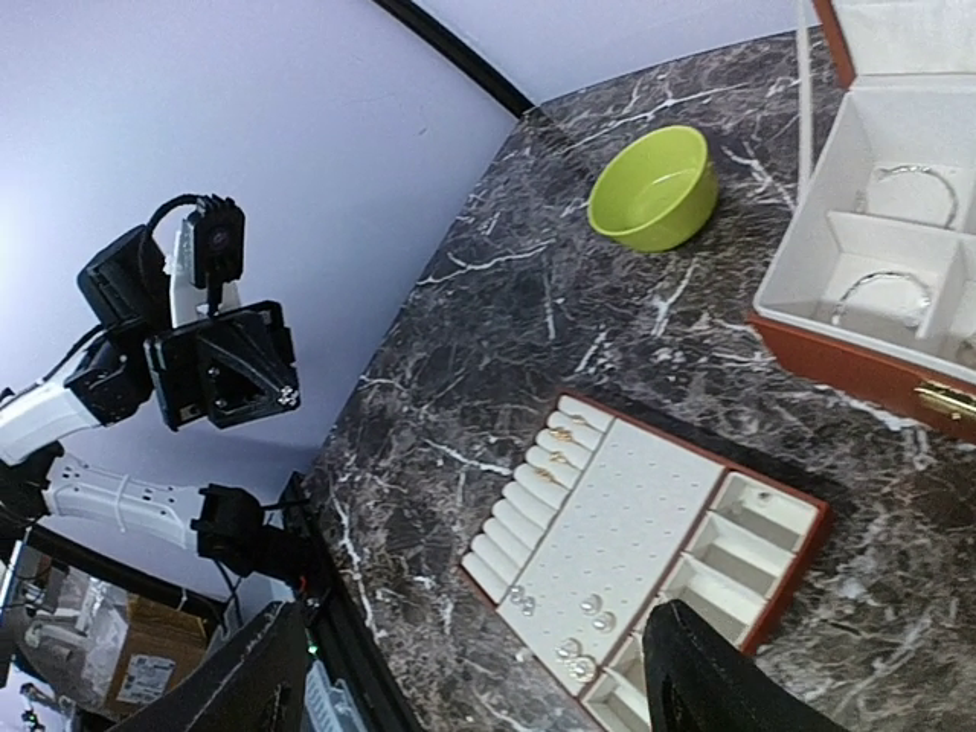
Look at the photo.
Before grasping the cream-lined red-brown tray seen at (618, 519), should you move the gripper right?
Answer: yep
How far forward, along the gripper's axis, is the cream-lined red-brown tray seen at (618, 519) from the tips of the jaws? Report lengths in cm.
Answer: 16 cm
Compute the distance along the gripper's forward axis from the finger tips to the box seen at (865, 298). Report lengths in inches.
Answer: 7 in
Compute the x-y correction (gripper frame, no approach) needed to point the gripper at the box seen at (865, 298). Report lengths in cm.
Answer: right: 22 cm, up: 2 cm
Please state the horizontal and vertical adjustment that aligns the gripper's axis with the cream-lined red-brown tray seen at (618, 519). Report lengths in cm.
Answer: right: 8 cm, down: 11 cm
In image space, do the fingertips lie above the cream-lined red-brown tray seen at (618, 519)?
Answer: nope
